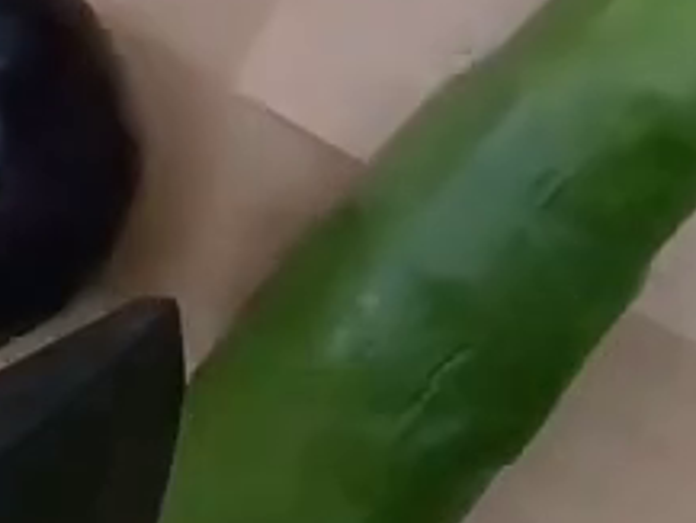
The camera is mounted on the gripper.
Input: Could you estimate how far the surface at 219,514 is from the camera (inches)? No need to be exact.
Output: 6in, roughly.
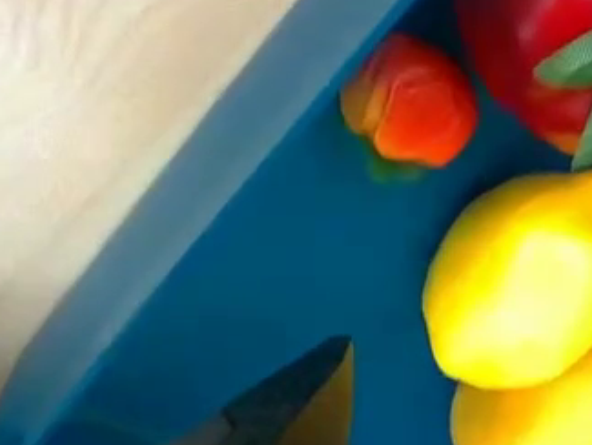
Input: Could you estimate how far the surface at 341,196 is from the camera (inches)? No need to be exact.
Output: 7in, roughly.
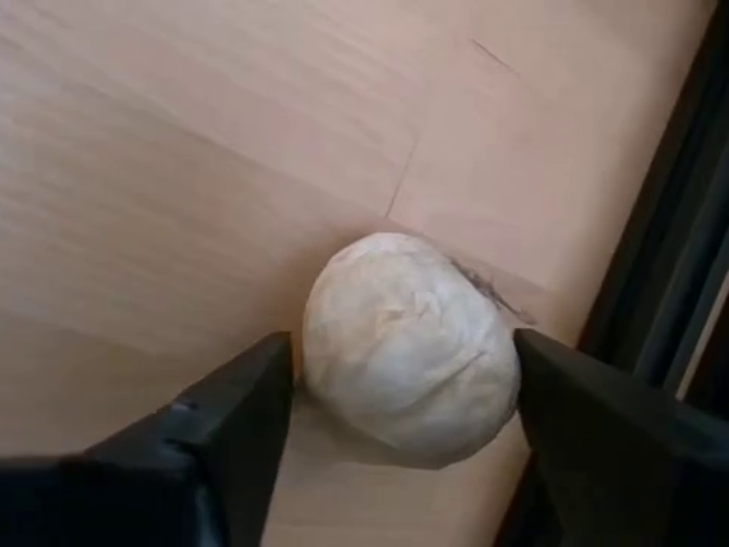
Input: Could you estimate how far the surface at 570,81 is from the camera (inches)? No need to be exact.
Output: 5in, roughly.
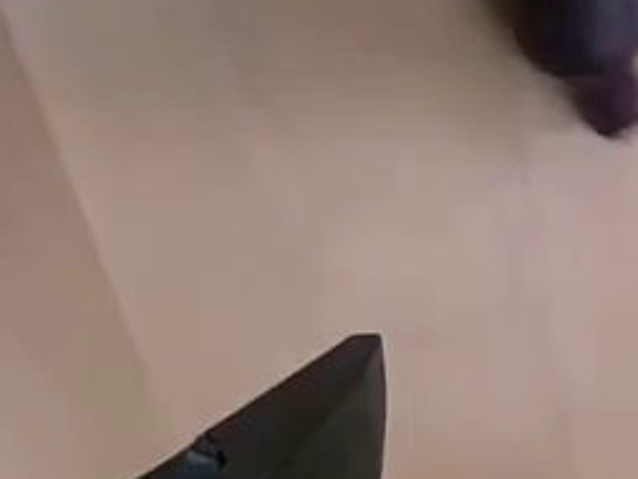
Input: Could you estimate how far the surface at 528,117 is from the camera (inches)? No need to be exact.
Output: 7in, roughly.
